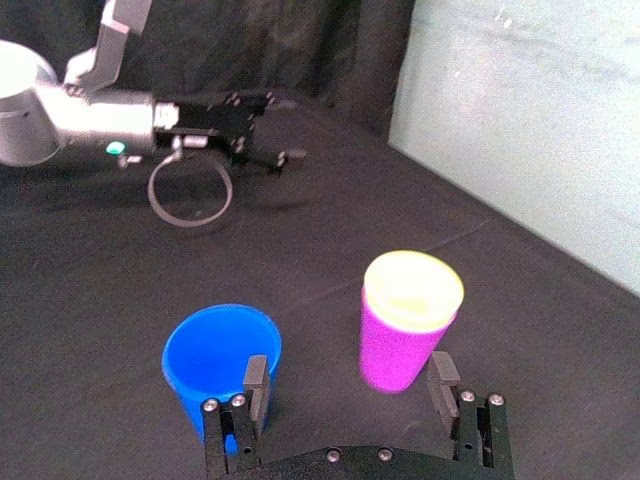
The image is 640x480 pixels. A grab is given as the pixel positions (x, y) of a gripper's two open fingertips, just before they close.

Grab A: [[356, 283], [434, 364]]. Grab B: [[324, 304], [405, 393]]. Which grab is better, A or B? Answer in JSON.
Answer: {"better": "A", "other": "slips"}

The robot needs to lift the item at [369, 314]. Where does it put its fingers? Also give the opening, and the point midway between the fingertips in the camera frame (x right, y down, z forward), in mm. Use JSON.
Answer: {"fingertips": [[346, 293], [464, 333]], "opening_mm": 84, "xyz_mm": [55, 46, 274]}

